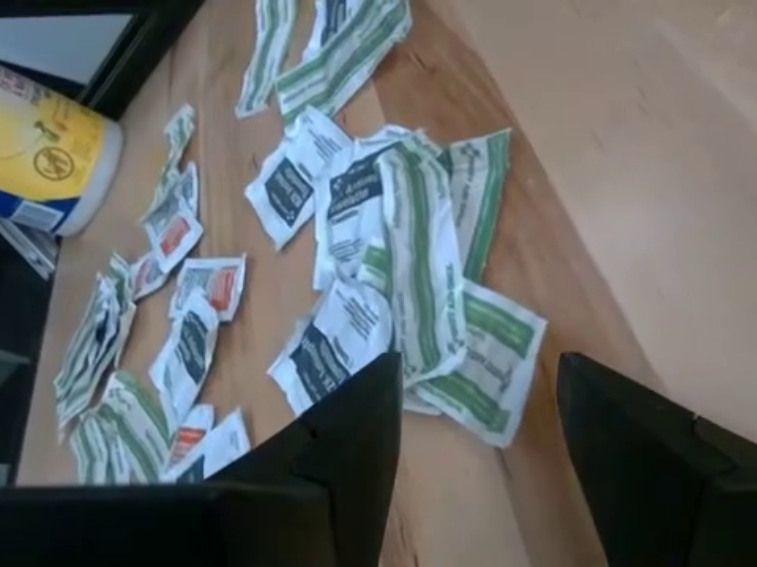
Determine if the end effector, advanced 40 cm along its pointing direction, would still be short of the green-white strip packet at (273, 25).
no
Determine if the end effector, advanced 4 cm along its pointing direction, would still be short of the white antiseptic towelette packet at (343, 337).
yes
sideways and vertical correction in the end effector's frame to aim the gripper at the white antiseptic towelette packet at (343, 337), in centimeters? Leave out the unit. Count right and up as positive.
-4.2, -2.1
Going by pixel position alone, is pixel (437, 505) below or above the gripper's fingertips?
below
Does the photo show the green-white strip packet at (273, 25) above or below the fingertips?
above
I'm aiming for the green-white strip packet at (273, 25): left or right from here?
left
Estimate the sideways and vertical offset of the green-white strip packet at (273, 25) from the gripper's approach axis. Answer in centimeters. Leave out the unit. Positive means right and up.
-10.4, 9.2
